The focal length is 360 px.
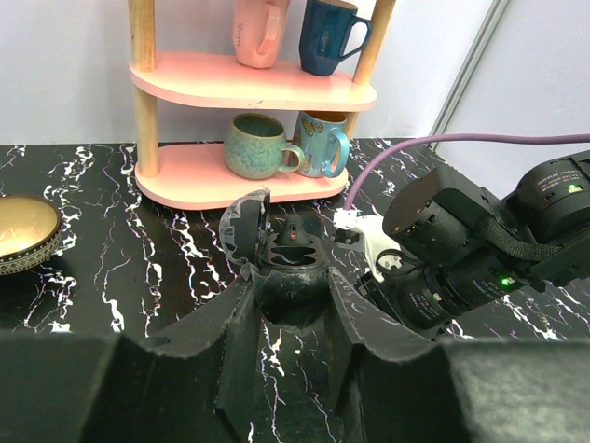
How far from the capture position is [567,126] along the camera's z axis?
2.459 ft

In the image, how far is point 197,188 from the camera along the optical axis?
0.581 metres

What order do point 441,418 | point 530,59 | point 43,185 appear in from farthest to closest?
point 530,59 → point 43,185 → point 441,418

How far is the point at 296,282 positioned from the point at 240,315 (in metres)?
0.025

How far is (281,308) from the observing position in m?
0.115

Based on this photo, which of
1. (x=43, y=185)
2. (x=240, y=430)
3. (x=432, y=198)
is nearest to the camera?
(x=240, y=430)

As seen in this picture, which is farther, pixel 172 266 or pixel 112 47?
pixel 112 47

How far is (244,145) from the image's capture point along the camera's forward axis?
1.921ft

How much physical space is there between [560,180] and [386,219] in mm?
126

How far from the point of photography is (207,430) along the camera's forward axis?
0.207ft

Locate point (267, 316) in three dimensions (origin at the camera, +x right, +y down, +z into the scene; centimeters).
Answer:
(-0.9, 3.2, 12.2)

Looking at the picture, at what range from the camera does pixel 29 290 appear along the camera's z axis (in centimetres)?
41.5

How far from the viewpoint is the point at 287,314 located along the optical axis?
4.57 inches

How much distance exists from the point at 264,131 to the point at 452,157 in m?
0.620

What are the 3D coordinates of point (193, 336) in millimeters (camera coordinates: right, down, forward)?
(-21, 24, 75)

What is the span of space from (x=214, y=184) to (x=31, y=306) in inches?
11.88

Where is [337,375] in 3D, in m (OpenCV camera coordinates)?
(0.010, 0.038, 0.088)

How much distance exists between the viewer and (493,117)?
2.927ft

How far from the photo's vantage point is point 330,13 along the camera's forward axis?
1.821 feet

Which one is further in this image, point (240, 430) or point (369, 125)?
point (369, 125)

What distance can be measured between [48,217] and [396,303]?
414 millimetres

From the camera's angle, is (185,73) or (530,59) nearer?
(185,73)

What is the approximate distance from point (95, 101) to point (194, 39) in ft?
0.661
